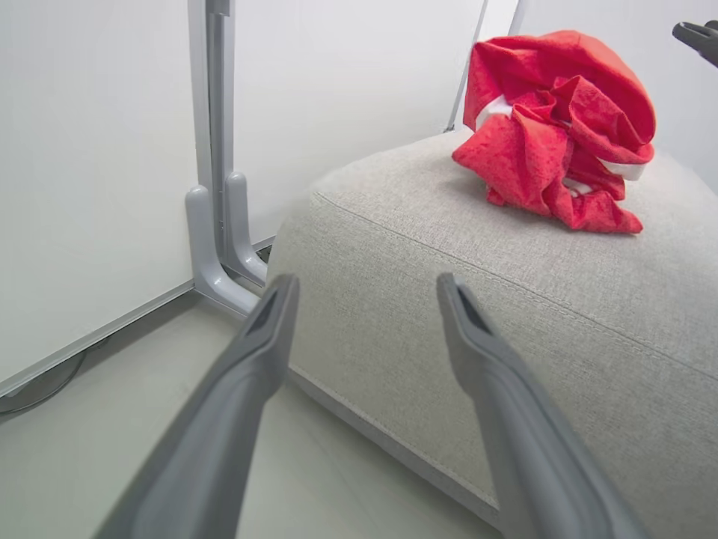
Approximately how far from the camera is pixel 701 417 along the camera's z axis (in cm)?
22.8

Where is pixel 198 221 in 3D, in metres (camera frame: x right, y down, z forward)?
(-0.250, -0.076, 0.582)

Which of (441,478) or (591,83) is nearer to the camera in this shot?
(591,83)

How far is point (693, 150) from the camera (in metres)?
1.020

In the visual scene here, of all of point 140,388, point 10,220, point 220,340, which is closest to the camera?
point 10,220

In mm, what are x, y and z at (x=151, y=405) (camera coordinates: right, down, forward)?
(-288, 188, 522)

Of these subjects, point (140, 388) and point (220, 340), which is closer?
point (140, 388)

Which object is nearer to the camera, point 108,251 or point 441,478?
point 441,478

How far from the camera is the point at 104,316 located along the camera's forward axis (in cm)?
51.4

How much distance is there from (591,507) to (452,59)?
1355 millimetres

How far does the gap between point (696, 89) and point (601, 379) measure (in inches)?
48.54

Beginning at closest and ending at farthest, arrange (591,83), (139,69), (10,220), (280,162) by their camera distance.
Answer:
(591,83)
(10,220)
(139,69)
(280,162)

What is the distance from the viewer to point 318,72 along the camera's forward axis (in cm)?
67.5

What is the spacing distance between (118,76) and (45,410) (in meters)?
0.436

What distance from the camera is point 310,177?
2.631ft

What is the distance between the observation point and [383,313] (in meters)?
0.341

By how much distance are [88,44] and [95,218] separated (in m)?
0.190

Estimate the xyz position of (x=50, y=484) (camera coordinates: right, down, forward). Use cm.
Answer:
(-35.1, 24.5, 42.2)

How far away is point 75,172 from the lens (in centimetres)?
40.8

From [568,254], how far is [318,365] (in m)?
0.285

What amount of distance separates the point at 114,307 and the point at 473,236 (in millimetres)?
494

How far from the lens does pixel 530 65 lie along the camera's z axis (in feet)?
1.108

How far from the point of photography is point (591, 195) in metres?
0.327
